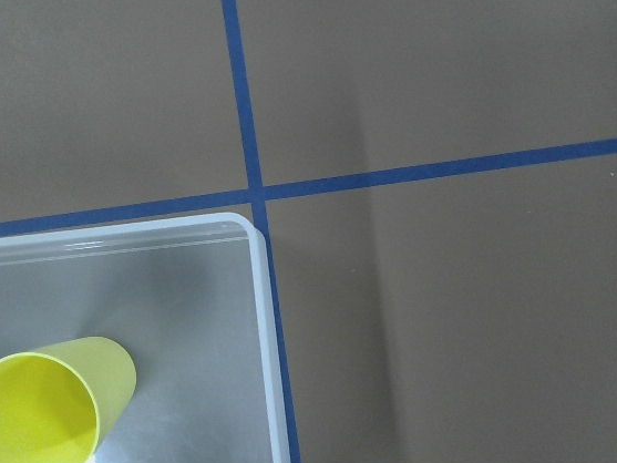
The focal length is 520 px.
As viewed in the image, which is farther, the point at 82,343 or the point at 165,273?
the point at 165,273

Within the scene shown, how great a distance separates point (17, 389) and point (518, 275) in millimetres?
335

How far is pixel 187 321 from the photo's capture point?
36.4 cm

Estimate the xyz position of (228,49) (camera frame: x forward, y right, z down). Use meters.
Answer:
(0.356, -0.056, -0.127)

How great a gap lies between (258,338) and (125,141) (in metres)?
0.168

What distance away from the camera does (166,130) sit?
1.183 feet

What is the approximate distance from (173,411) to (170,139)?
0.193 m

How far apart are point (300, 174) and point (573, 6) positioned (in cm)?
21.5

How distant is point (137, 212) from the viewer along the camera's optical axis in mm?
364

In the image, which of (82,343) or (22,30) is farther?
(22,30)

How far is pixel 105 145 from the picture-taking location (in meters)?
0.363

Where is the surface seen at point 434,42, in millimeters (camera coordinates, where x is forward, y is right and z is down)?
(350, 86, -129)

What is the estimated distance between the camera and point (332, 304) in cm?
35.9

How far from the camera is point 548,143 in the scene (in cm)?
34.9

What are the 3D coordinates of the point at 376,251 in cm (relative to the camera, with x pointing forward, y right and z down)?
(35.7, 4.7, 1.4)

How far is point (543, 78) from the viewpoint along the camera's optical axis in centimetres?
34.8

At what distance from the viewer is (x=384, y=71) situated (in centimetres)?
35.2

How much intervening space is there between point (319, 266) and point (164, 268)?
11.0 cm

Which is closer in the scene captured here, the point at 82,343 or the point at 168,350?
the point at 82,343

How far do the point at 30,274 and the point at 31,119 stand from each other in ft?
0.365

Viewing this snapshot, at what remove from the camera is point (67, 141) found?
36.4 cm
